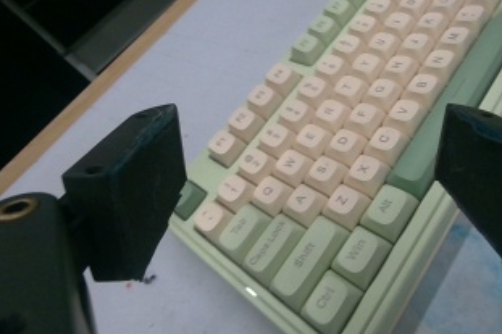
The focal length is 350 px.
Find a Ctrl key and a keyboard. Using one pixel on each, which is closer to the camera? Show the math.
Ctrl key: pixel (336, 296), depth: about 14.0 cm
Keyboard: pixel (313, 215), depth: about 16.8 cm
Depths: 14.0 < 16.8
Closer to the camera: Ctrl key
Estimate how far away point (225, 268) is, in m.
0.173
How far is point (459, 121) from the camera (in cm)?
9.3
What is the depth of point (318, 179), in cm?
17.3
